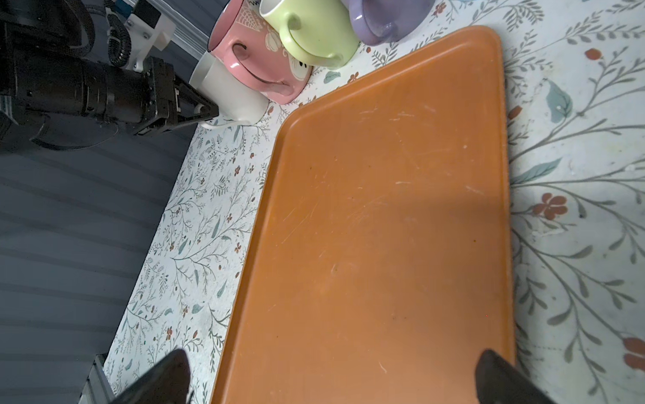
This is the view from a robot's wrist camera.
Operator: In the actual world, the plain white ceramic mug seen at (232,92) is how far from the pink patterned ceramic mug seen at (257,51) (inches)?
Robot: 3.4 inches or so.
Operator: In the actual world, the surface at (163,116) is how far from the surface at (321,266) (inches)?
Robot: 9.6 inches or so.
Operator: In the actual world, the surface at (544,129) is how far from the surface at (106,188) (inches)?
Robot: 30.7 inches or so.
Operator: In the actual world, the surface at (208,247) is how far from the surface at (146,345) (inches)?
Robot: 7.4 inches or so.
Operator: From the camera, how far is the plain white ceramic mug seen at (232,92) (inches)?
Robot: Somewhere near 16.7 inches.
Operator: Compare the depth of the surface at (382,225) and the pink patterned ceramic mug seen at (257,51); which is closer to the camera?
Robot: The surface at (382,225) is nearer the lens.
